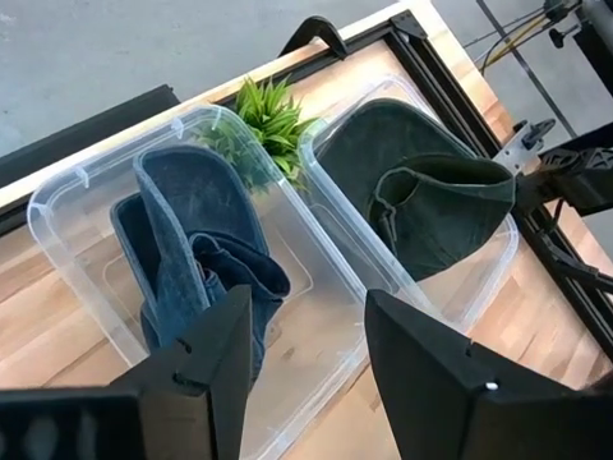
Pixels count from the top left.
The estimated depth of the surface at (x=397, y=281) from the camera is 16.0 in.
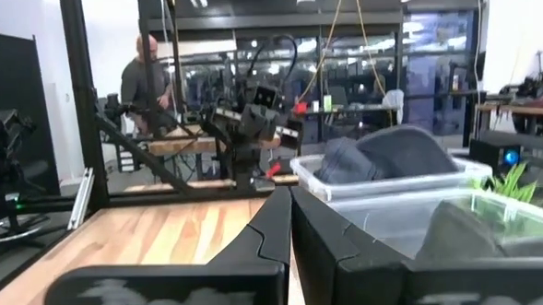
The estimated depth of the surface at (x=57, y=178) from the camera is 129.6 in.
